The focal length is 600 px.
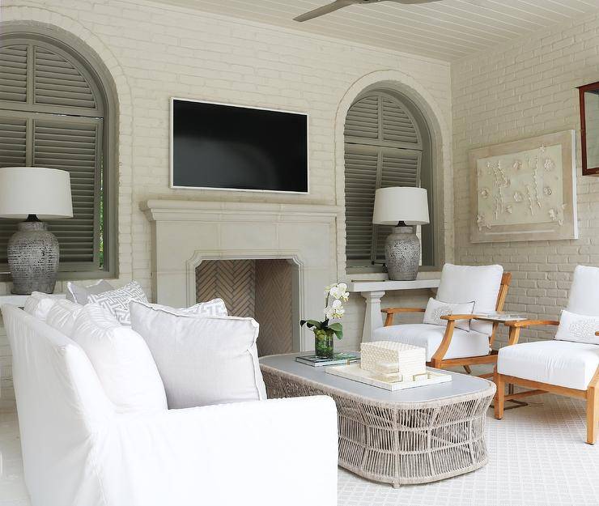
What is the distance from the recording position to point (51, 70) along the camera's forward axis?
15.5 feet

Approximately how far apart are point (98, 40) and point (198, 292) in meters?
2.38

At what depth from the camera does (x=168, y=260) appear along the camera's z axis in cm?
477

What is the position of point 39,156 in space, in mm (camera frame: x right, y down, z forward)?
(-2016, -746, 4680)

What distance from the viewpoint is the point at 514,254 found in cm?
583

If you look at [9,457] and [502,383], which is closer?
[9,457]

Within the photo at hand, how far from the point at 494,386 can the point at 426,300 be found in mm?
3460

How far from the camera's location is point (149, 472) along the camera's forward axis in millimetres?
1632

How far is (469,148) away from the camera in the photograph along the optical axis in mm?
6328

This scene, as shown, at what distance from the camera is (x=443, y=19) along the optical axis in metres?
5.34

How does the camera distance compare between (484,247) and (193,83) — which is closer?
(193,83)

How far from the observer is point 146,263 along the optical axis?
4848mm

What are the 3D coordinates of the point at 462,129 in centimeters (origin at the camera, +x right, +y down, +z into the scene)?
(173, -131, 640)

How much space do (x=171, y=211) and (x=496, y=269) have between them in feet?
8.64

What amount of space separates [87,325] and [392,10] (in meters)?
4.28

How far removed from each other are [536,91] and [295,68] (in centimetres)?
226

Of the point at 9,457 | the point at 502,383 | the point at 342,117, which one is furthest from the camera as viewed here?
the point at 342,117

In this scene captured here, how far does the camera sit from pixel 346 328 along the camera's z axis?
5859 mm

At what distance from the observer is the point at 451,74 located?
21.5 ft

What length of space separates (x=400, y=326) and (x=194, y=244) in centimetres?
178

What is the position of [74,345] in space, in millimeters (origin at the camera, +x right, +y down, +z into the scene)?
(-596, 244, 1597)

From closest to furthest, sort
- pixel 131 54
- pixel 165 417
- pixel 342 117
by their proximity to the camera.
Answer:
pixel 165 417 → pixel 131 54 → pixel 342 117
